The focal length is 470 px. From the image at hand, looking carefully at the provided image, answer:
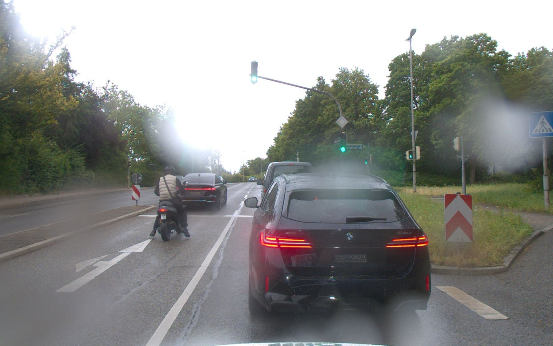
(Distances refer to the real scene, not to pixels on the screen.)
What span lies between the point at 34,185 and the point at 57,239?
866 inches

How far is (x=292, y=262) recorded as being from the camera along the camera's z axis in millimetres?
4211

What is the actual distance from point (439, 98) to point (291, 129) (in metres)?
30.1

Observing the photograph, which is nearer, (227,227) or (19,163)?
(227,227)

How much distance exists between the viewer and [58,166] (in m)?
32.7

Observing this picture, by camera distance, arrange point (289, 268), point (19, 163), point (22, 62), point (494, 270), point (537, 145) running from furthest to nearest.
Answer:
point (19, 163)
point (22, 62)
point (537, 145)
point (494, 270)
point (289, 268)

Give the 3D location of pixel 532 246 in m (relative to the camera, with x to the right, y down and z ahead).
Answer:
(5.06, 1.46, 9.36)

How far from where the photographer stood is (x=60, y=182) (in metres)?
33.0

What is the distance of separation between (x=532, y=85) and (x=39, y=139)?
95.1 feet

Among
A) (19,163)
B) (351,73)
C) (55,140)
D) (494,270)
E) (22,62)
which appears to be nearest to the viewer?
(494,270)

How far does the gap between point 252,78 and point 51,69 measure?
15687mm

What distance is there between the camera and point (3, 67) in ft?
81.6

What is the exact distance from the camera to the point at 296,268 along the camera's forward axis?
13.9ft

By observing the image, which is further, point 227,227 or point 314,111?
point 314,111

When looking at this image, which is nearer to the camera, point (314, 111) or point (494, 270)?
point (494, 270)

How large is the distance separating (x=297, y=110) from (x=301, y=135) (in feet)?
20.5

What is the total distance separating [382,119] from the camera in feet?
175

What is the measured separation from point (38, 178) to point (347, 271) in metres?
30.4

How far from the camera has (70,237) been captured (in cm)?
1067

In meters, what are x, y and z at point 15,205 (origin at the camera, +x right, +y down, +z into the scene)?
(-13.35, 1.69, 23.44)

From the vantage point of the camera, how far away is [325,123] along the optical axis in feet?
199

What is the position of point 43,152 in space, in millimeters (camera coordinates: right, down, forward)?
(-15525, -1089, 30338)

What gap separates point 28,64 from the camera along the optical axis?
3043 centimetres
